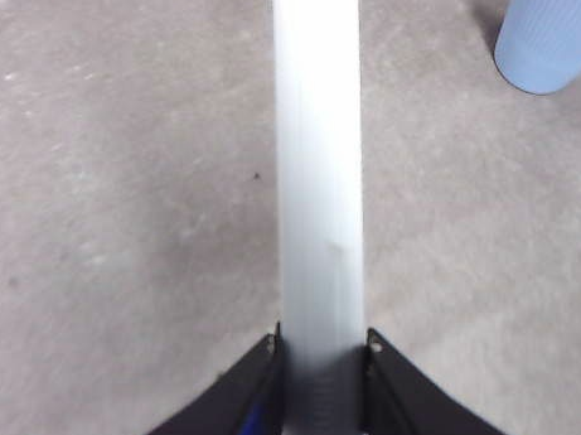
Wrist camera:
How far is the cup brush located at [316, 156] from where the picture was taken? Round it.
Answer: 11 centimeters
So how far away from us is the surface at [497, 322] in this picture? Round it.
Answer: 32 centimeters
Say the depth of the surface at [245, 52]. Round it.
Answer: 39 centimeters
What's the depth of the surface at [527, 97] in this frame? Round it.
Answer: 38 centimeters
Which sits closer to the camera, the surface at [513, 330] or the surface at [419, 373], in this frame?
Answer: the surface at [419, 373]
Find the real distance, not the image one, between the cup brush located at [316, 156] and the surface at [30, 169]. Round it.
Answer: 28 centimeters
